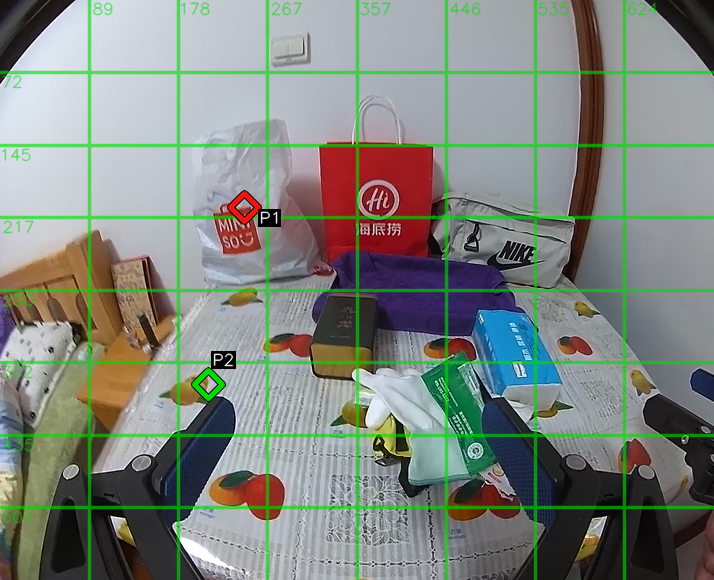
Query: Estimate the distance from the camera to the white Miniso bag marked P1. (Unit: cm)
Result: 49.6
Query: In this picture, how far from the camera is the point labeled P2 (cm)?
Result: 36.6
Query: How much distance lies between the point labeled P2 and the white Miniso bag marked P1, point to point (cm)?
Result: 31.2
